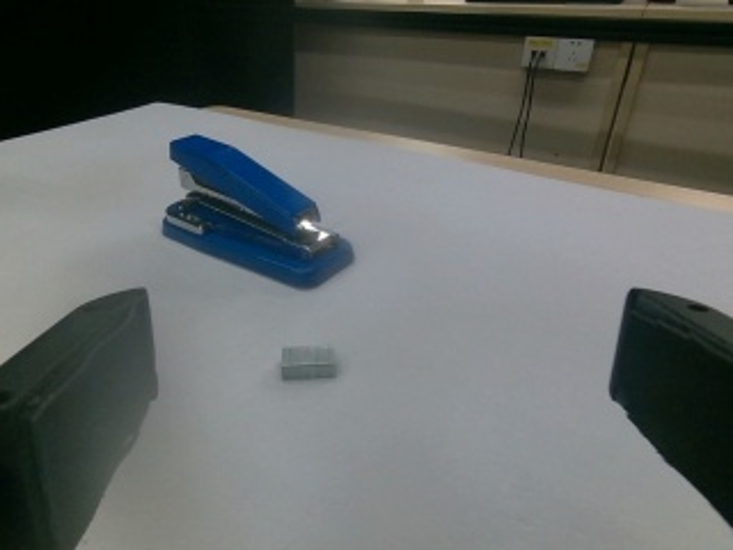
In terms of distance to the camera, which is greater: the surface at x=246, y=503 or the surface at x=424, y=257? Reply in plain English. Answer: The surface at x=424, y=257 is deeper.
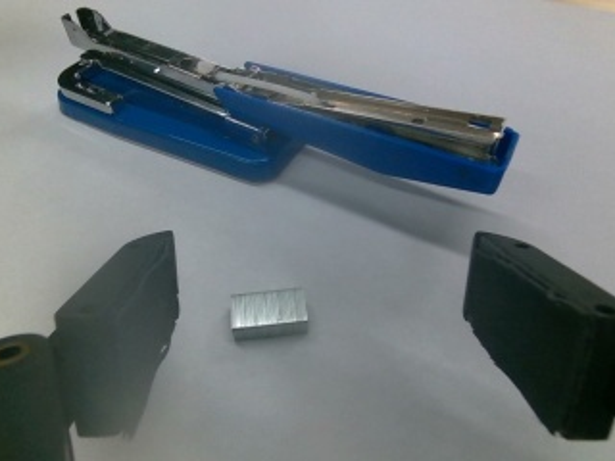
In terms of distance to the camera, which is greater: the surface at x=331, y=162 or the surface at x=485, y=321? Reply in plain English. Answer: The surface at x=331, y=162 is deeper.
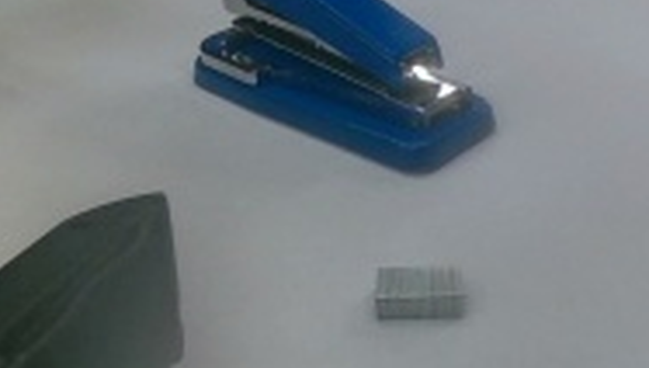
In terms of distance to the camera, which is greater: the surface at x=144, y=244 or the surface at x=279, y=39? Reply in plain English. Answer: The surface at x=279, y=39 is deeper.
